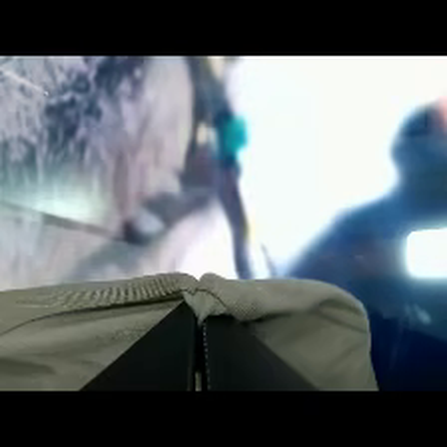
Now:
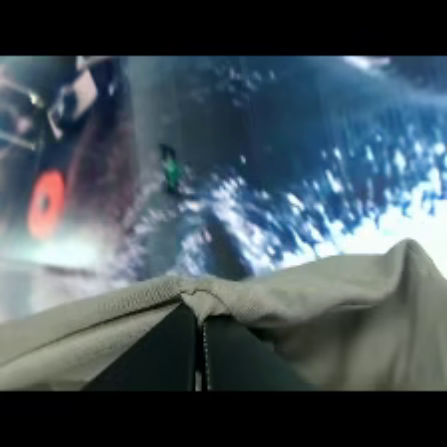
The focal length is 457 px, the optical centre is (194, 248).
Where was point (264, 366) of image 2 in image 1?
on the gripper
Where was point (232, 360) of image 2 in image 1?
on the gripper
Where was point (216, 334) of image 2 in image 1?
on the gripper
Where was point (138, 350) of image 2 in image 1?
on the gripper
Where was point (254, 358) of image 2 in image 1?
on the gripper
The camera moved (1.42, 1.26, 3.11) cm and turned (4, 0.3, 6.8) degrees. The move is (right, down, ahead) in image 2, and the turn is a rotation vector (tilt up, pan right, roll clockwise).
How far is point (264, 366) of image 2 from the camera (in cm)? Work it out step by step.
Same point in image 1: it moves with the camera, so can't triangulate
Depth: about 13.2 cm
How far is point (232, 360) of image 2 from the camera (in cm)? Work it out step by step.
Same point in image 1: it moves with the camera, so can't triangulate
Depth: about 13.6 cm
